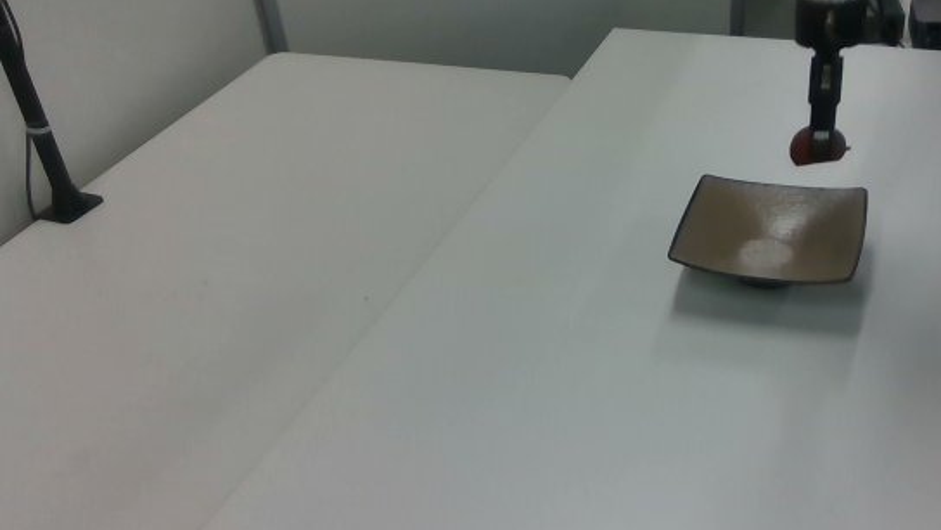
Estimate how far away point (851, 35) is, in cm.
112.3
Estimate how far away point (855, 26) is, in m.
1.119
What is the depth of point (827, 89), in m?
1.121
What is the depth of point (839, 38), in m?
1.120
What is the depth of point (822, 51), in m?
1.130
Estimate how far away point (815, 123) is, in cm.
115.8
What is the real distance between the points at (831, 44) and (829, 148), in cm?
12.4
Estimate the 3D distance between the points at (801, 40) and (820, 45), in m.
0.024
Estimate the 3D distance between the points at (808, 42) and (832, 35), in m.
0.027
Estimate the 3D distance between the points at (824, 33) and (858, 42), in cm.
4.3
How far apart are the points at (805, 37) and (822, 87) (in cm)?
6.0
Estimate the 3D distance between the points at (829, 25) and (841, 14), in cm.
1.6
